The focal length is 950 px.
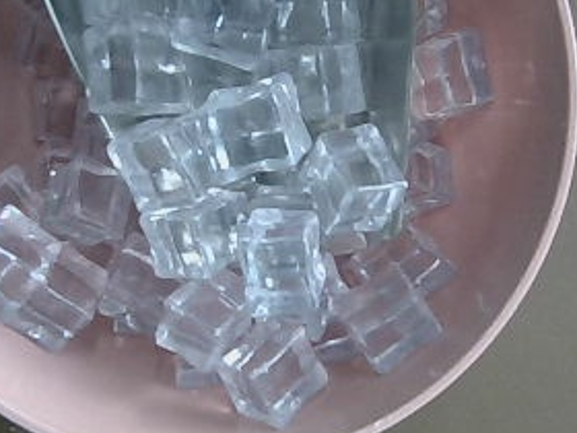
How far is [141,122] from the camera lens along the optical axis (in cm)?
26.5

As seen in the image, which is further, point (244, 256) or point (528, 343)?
point (528, 343)

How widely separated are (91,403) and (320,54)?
4.78 inches

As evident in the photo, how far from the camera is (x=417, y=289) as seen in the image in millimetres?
294

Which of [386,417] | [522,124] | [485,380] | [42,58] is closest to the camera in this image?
[386,417]

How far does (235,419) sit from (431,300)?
7.1 centimetres

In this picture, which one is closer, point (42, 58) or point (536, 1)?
point (536, 1)

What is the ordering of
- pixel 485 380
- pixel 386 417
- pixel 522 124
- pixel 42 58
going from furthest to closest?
1. pixel 485 380
2. pixel 42 58
3. pixel 522 124
4. pixel 386 417

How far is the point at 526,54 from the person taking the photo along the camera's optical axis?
0.934 feet

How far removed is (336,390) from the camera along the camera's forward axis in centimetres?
28.8

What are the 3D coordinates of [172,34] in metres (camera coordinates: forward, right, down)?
(0.261, -0.031, -0.049)

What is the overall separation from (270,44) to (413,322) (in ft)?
0.303

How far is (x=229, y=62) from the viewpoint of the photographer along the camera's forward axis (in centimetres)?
26.2

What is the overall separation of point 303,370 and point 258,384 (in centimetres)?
1.4

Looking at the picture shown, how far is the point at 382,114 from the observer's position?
10.74 inches

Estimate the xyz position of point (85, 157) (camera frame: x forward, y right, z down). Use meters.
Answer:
(0.294, -0.062, -0.018)

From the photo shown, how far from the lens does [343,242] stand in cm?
28.1

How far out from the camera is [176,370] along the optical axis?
0.999ft

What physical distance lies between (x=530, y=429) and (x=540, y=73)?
16.0 centimetres

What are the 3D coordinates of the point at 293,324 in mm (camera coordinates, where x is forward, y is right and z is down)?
(281, 2, 32)

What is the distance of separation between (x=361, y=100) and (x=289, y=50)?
0.025 m

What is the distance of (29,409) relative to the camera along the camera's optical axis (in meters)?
0.259

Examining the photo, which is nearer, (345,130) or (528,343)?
(345,130)
